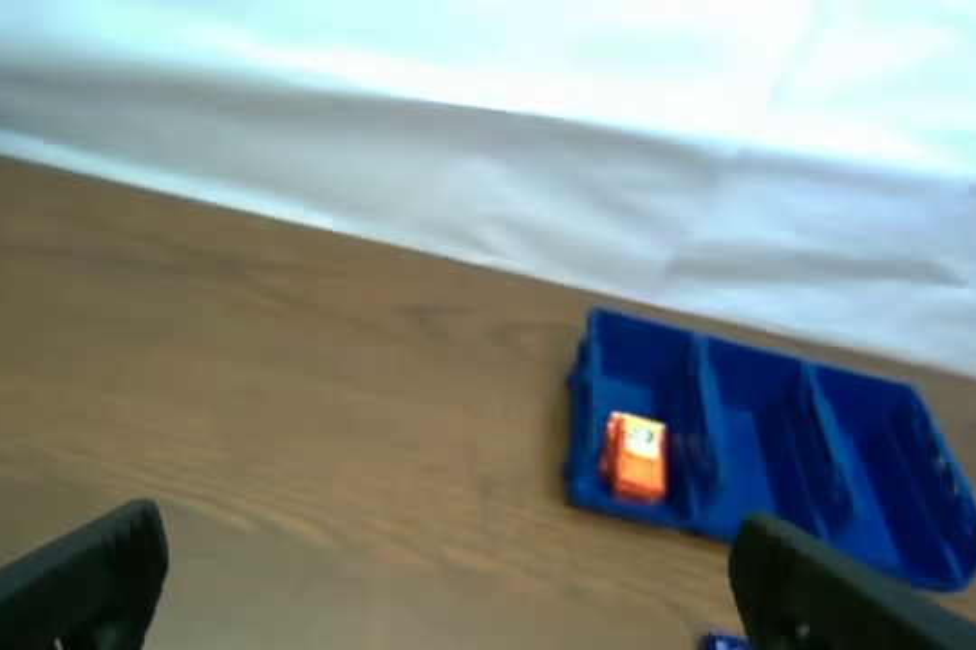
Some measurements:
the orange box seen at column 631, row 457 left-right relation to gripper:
Right.
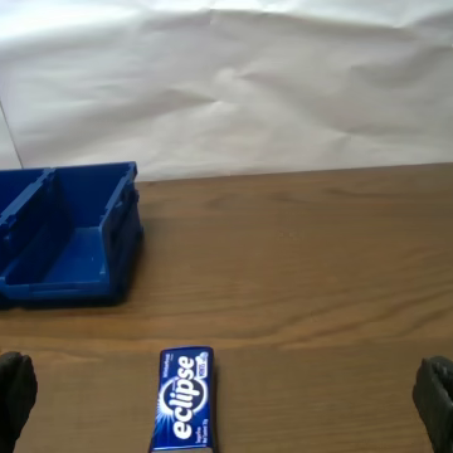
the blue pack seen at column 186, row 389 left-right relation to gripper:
Left.
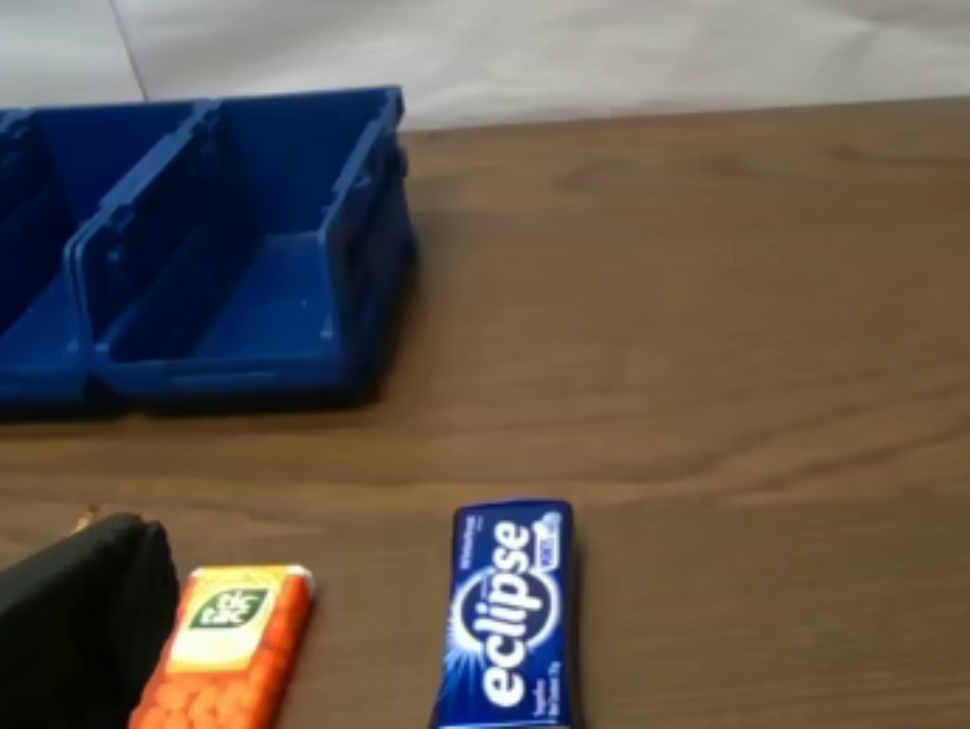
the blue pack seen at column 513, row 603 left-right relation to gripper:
Left.
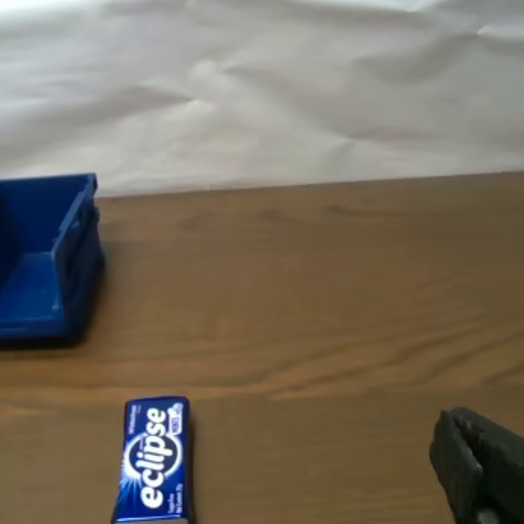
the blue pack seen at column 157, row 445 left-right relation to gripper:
Left.
